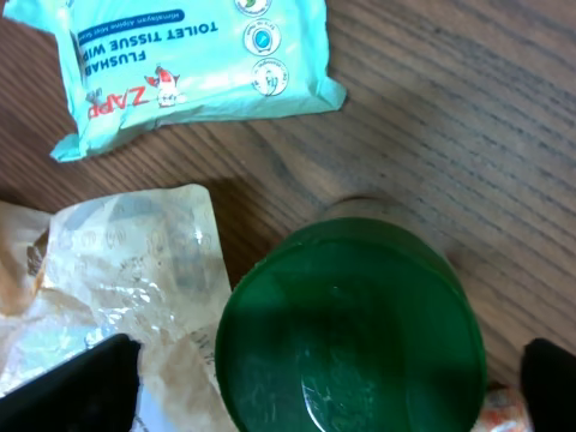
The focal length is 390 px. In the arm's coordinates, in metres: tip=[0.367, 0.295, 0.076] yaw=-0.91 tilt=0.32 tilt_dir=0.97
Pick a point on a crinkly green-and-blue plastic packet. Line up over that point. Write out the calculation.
Crinkly green-and-blue plastic packet: pixel (171, 61)
Where the gripper would land: (338, 357)
Offset right in the image: about -0.071 m
Offset up in the image: about 0.085 m
Image right, in the arm's axes = (cos(yaw), sin(yaw)) = (cos(-0.91), sin(-0.91)) = (0.614, -0.790)
Image up, in the arm's axes = (-sin(yaw), cos(yaw)) = (0.790, 0.614)
Move = offset right * image right + offset up * image up = -0.071 * (0.614, -0.790) + 0.085 * (0.790, 0.614) = (0.024, 0.108) m
Goal = tip + move = (0.367, 0.295) + (0.024, 0.108) = (0.391, 0.403) m
Distance to move = sqrt(0.024^2 + 0.108^2) = 0.111 m
Lined up to begin with (within 0.02 m)? 0.111 >= 0.02, so no
